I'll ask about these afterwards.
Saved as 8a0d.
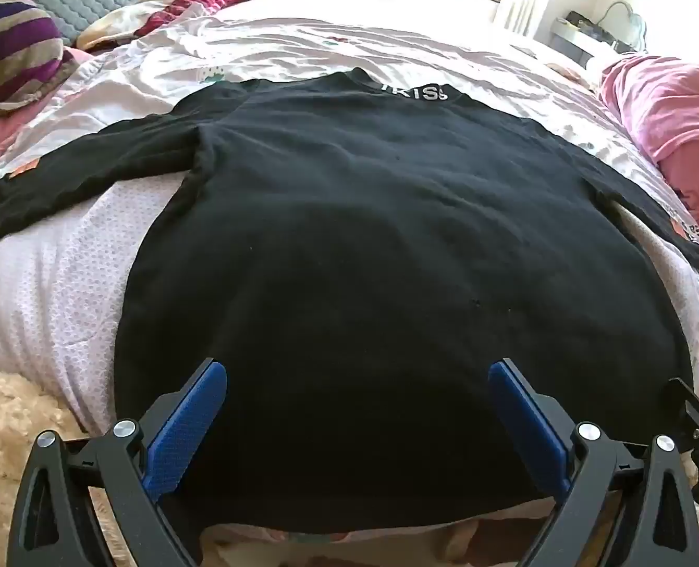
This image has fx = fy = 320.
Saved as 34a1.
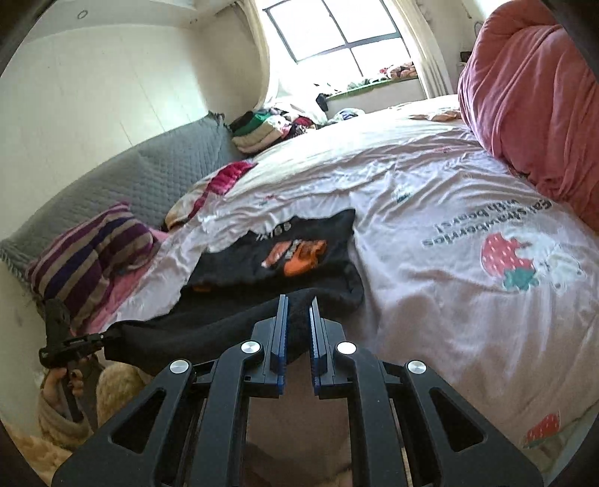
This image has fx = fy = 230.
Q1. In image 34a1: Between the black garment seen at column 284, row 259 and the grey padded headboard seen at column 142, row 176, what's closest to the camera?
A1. The black garment

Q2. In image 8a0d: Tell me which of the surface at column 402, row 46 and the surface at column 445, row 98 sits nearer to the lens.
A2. The surface at column 445, row 98

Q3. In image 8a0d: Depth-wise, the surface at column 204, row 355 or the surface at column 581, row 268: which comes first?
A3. The surface at column 204, row 355

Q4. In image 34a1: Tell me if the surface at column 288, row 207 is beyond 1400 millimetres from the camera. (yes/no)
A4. No

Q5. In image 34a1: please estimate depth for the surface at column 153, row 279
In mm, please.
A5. Roughly 676 millimetres

